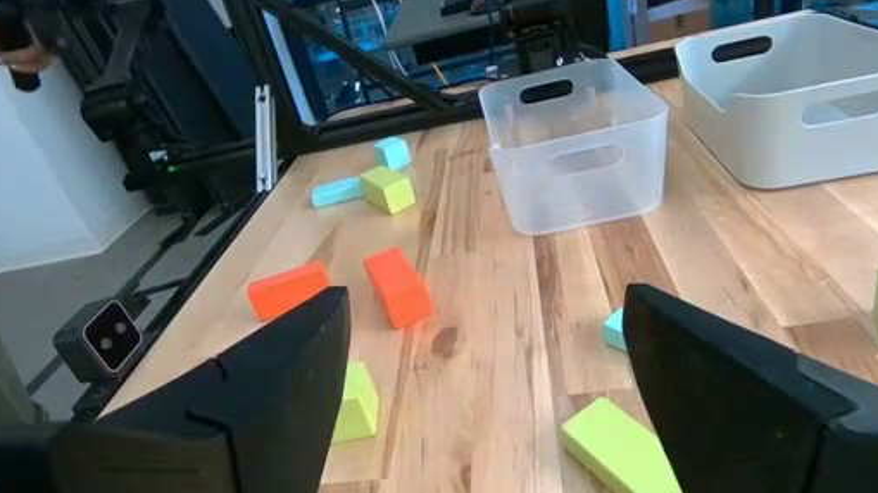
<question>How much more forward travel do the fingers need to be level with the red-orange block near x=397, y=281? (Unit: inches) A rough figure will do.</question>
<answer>That'd be 10 inches.</answer>
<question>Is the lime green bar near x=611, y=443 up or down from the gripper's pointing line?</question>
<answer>Move the gripper down.</answer>
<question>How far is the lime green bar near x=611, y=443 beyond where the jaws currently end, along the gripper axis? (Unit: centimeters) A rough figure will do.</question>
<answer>The lime green bar near x=611, y=443: 11 centimeters.</answer>
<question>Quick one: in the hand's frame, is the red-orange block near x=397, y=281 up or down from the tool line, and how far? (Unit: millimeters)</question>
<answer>Shift 133 millimeters down.</answer>
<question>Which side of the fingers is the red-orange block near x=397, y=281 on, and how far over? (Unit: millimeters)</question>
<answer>I'd say 43 millimeters to the left.</answer>
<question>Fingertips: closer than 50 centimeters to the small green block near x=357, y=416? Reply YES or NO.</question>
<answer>YES</answer>
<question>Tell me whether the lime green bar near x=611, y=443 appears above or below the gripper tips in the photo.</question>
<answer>The lime green bar near x=611, y=443 appears below the gripper tips in the photo.</answer>
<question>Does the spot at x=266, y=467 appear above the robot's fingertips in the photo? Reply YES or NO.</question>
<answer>NO.</answer>
